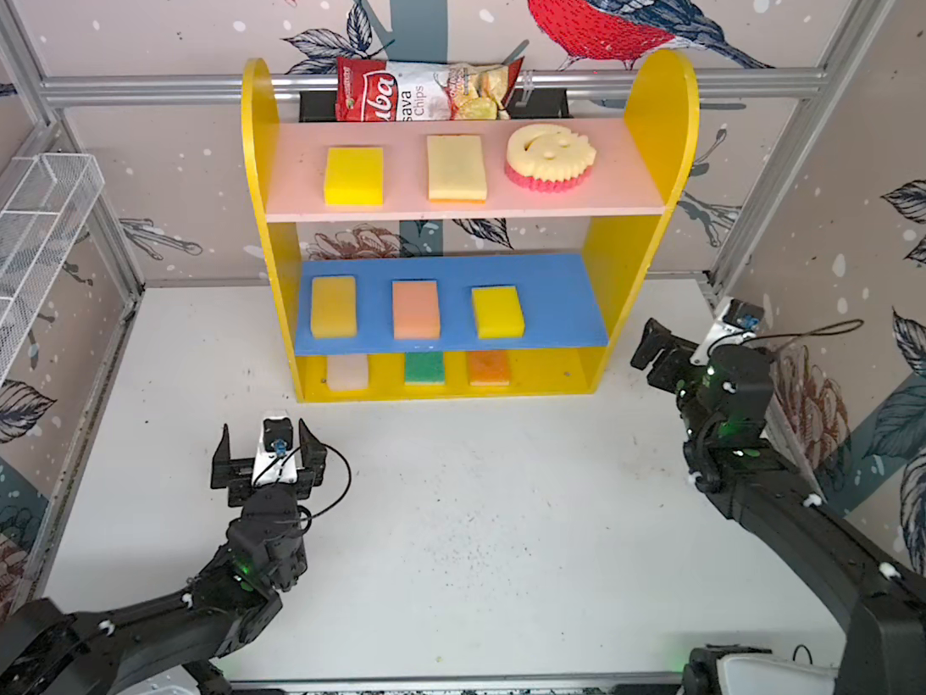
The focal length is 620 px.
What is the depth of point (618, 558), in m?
0.897
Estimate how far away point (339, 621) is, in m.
0.827
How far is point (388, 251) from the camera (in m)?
1.227
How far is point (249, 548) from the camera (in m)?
0.607
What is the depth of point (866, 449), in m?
0.891
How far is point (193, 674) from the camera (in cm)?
64.8
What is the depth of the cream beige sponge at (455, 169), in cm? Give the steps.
Edge pixels: (424, 169), (486, 169)
True span ≈ 7.8 cm
Span in the image = 486 - 424 = 62 px
Distance from the camera = focal length × true span / span in the image = 620 × 7.8 / 62 = 78.0 cm
